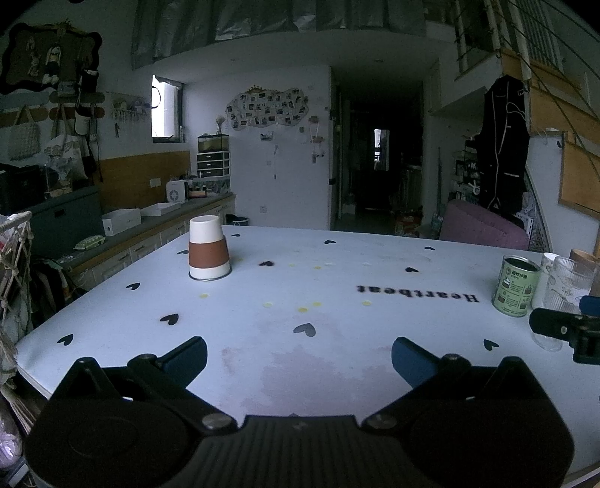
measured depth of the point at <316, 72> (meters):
2.303
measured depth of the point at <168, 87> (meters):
2.354
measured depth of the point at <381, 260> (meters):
0.558
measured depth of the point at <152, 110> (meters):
2.136
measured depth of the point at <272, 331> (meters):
0.337
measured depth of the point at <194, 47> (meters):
1.538
